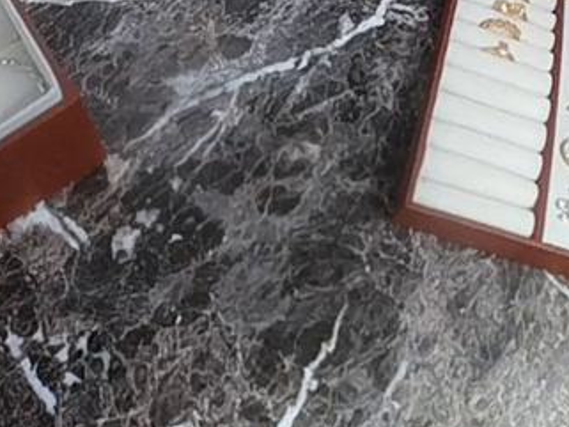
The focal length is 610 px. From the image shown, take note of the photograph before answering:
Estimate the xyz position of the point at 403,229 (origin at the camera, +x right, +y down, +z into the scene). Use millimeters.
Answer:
(53, 7, 269)

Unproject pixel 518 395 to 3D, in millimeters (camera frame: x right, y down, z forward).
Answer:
(101, 82, 246)

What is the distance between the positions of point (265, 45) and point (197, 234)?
0.103 metres

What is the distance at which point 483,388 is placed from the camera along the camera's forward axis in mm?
247

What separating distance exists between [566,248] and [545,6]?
13.8 cm

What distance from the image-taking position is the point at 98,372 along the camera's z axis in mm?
240

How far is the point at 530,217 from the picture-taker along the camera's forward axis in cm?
25.1

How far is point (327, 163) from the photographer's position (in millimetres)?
277

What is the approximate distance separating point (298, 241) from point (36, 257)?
0.117 meters

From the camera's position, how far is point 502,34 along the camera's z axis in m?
0.284

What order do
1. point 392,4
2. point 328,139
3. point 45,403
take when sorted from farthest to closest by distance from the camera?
point 392,4 > point 328,139 > point 45,403

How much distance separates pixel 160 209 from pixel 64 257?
1.88 inches

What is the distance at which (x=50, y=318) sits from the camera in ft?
0.808

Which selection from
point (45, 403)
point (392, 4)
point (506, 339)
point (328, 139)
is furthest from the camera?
point (392, 4)

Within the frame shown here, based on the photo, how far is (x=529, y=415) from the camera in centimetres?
24.4

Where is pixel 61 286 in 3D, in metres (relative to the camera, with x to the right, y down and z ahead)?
(-0.097, 0.032, 0.251)

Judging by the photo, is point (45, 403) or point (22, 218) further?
point (22, 218)

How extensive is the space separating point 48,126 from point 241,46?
11.4cm

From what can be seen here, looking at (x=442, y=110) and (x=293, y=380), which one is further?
(x=442, y=110)

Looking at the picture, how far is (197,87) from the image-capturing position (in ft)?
0.939

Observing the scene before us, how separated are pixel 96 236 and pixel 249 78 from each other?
0.342ft

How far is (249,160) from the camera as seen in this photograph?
0.275m

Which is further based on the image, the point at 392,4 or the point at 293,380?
the point at 392,4
